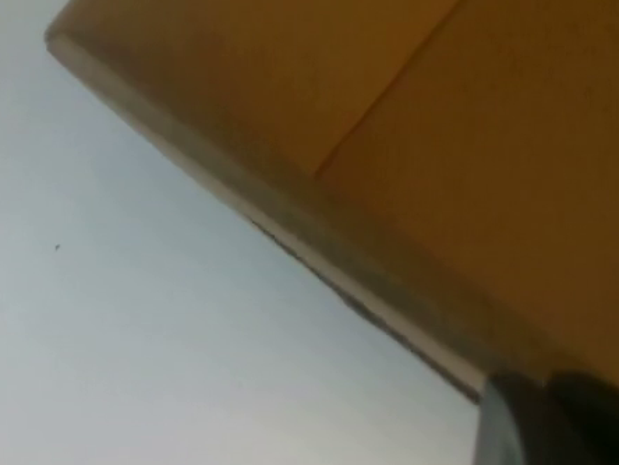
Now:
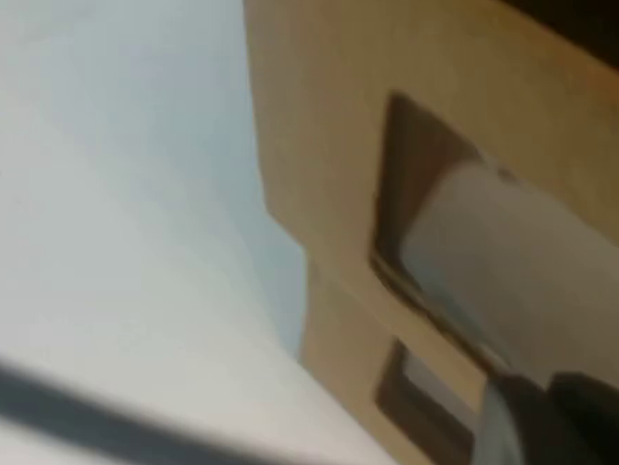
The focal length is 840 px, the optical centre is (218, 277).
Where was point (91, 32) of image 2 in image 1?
out of view
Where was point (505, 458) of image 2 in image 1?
on the gripper
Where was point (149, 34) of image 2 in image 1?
out of view
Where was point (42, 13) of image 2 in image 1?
out of view
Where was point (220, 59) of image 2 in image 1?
out of view
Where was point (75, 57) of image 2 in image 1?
out of view
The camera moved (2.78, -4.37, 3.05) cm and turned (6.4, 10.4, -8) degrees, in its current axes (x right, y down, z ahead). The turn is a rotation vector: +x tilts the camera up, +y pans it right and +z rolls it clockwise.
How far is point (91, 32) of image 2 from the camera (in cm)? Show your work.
Match in image 1: out of view, so can't triangulate
Estimated depth ≈ 57.6 cm
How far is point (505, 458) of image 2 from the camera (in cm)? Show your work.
Match in image 1: it moves with the camera, so can't triangulate
Estimated depth ≈ 10.3 cm
